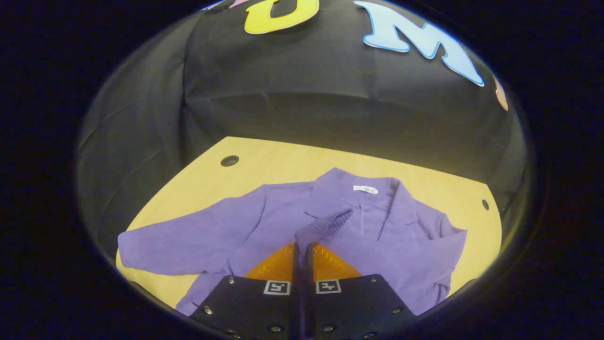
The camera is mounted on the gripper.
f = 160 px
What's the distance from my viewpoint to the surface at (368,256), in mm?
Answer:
166 millimeters
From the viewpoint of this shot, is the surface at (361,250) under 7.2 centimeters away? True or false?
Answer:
False
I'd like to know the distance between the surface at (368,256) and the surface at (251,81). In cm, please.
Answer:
56.5 centimeters
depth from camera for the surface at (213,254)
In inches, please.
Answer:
6.7 inches
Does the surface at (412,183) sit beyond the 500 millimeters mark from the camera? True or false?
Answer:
False
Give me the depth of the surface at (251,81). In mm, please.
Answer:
377 millimeters
